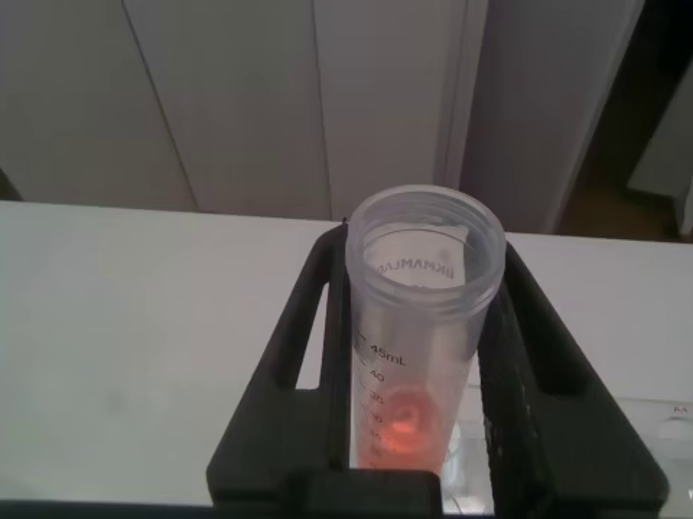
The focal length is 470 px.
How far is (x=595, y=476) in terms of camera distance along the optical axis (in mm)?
62

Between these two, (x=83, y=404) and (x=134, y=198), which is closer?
(x=83, y=404)

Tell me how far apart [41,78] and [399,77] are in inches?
31.78

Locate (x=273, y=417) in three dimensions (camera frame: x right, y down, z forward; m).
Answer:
(-0.011, 0.024, 0.073)

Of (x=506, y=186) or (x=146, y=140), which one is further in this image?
(x=146, y=140)

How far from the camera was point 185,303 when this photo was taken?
1.051 ft

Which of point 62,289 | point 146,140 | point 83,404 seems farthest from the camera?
point 146,140

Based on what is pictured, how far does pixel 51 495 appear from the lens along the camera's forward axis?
0.799ft

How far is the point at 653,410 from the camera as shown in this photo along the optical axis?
0.635 ft

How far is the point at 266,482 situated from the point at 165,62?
1.180 meters

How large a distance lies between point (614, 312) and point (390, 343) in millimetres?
264

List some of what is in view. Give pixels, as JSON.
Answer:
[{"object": "clear cylindrical red-pigment tube", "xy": [410, 346]}]

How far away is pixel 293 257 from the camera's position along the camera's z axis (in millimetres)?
345

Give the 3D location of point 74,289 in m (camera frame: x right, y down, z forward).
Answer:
(-0.187, 0.021, 0.332)

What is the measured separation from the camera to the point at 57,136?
1156mm

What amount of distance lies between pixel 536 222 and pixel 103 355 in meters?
0.989

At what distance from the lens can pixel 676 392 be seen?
265mm

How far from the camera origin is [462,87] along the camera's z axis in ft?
2.457
